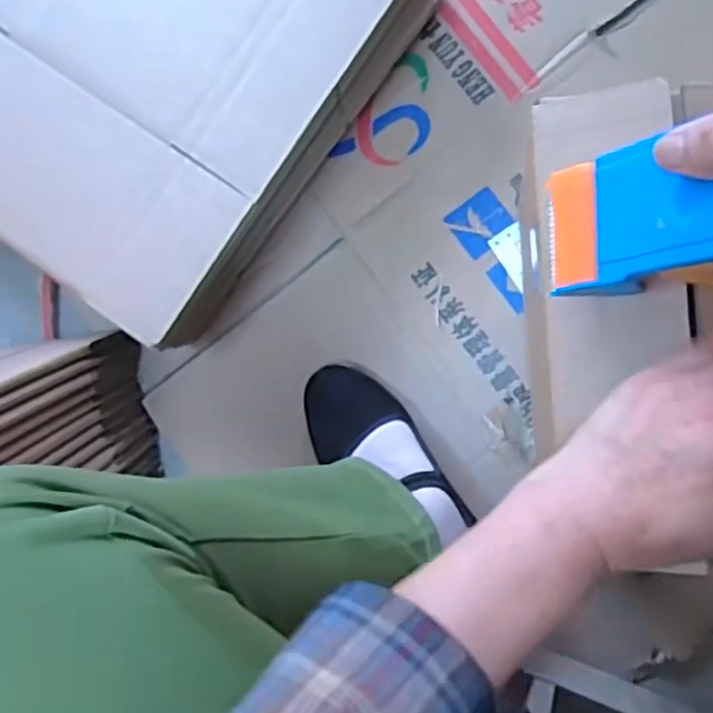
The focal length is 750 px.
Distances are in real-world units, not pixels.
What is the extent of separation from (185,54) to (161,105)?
46 mm

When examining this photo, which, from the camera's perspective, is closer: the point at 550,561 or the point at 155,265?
the point at 550,561

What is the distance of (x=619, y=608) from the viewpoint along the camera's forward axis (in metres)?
0.64

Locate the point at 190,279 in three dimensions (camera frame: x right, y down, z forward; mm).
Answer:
(-129, -62, 622)

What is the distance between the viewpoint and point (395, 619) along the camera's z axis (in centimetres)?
29.6

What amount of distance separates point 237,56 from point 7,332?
0.35m

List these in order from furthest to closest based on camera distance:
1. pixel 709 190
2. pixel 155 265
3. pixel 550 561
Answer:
1. pixel 155 265
2. pixel 550 561
3. pixel 709 190

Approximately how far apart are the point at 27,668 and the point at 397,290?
0.44 meters

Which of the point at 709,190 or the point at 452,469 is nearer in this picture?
the point at 709,190

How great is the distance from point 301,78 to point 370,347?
0.776 ft

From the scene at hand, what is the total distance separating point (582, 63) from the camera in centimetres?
64.4

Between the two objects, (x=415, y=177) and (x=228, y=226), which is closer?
(x=228, y=226)

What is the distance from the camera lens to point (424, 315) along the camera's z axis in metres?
0.67

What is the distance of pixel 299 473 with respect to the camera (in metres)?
0.51

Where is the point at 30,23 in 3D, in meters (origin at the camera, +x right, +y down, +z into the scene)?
(-0.263, -0.273, 0.653)

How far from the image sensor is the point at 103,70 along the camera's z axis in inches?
24.99

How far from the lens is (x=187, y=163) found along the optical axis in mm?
620

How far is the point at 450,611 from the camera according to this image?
0.30 meters

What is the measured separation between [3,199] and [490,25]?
0.44m

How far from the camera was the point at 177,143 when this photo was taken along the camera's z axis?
2.041 ft

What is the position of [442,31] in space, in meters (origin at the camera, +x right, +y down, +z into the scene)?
(0.081, -0.298, 0.680)

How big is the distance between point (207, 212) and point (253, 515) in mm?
280

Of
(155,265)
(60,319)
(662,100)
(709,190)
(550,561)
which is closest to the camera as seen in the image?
(709,190)
